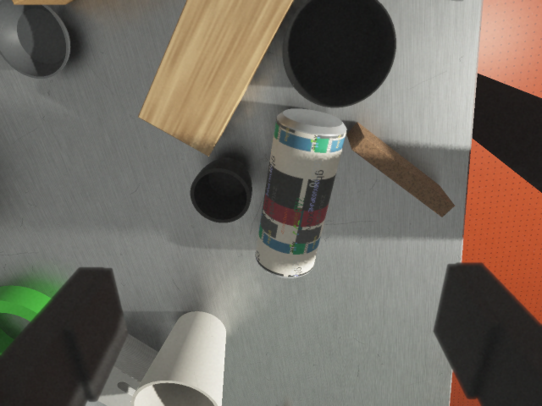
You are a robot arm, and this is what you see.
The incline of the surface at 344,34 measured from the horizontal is 0 degrees.
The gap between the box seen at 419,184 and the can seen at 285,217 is 0.005 m.
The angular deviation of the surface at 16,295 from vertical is 0 degrees.
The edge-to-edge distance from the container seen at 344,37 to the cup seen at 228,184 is 0.079 m.
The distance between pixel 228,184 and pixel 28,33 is 0.193 m.
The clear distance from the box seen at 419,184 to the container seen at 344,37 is 0.027 m.
